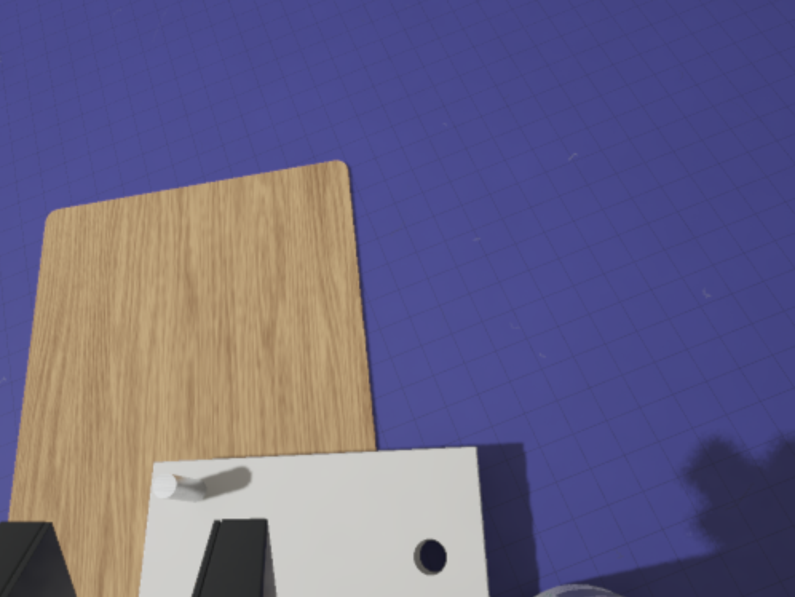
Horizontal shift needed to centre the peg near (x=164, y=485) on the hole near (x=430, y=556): 4.5in
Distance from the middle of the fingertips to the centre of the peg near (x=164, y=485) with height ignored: 3.3in
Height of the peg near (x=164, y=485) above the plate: 1.3in
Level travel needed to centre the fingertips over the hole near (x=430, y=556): 1.3in
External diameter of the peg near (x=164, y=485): 0.4in
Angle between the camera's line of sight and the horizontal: 68 deg
